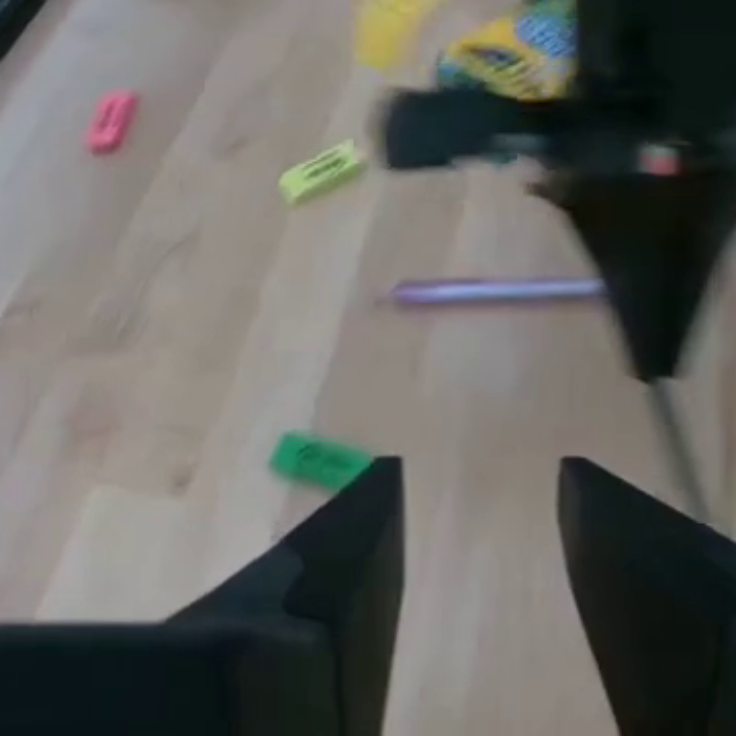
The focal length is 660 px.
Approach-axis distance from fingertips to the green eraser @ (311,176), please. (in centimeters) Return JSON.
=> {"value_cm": 30.1}
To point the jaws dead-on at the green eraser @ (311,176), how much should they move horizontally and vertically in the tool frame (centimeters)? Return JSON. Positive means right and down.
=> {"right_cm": -7.6, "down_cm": -3.2}
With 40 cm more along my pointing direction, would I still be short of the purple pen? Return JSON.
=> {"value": false}
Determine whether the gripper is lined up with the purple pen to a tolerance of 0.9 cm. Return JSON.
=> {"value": false}
